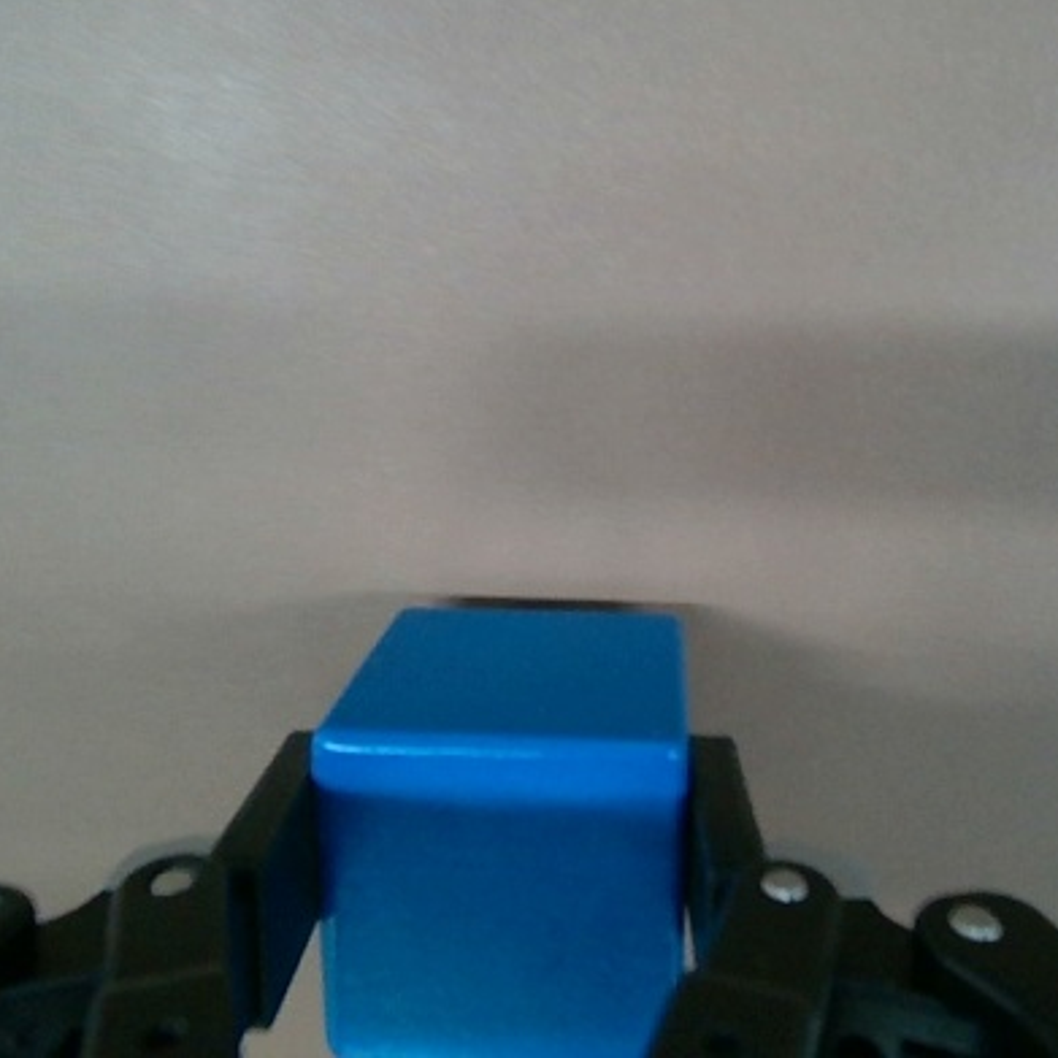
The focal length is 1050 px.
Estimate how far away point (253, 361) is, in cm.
18.8
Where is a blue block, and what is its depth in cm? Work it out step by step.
Pixel: (504, 748)
Edge pixels: (323, 833), (680, 833)
Apparent size = 680 − 323 = 357 px
Physical size ≈ 4.7 cm
Distance from the camera = focal length × physical size / apparent size = 1050 × 4.7 / 357 = 13.8 cm
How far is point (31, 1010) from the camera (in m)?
0.102
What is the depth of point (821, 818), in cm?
19.3
